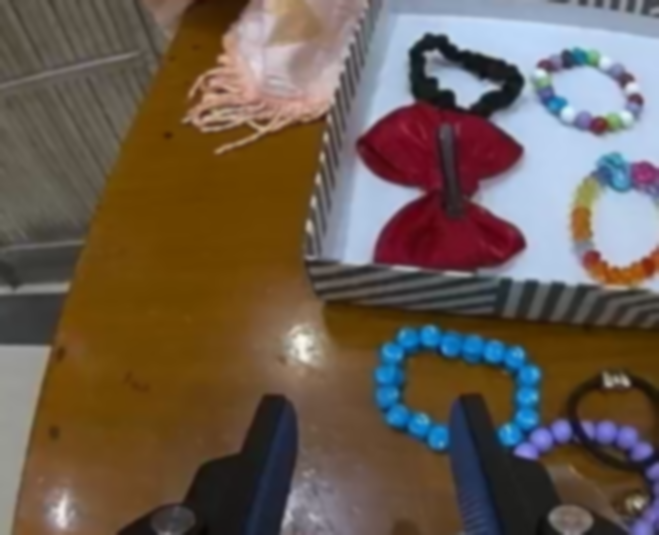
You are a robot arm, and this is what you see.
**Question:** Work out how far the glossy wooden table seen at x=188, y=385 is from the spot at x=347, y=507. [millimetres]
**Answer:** 88

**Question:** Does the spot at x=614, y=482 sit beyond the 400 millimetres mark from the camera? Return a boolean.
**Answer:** False

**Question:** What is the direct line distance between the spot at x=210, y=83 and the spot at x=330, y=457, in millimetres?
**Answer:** 251

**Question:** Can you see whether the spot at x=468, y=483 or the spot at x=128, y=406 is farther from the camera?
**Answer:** spot at x=128, y=406

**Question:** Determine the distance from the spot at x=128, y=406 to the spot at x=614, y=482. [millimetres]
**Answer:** 208

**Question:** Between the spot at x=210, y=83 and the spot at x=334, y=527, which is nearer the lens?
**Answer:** spot at x=334, y=527

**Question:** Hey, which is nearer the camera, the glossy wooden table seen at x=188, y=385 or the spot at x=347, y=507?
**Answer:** spot at x=347, y=507

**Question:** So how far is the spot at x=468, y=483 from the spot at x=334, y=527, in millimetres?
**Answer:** 123

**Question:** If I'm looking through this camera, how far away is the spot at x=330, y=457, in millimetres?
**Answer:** 220

